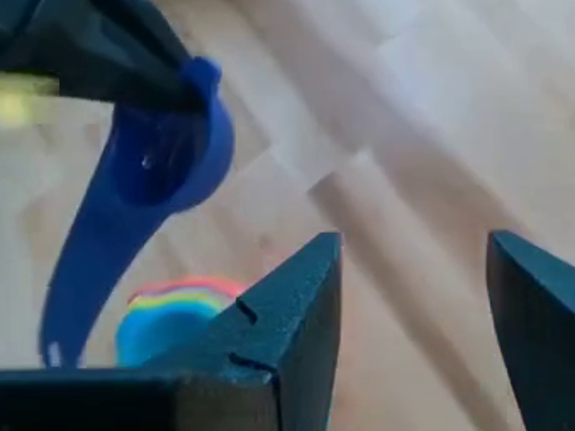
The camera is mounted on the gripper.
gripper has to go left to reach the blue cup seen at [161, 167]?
yes

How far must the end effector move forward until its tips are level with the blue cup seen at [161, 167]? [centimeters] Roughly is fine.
9 centimeters

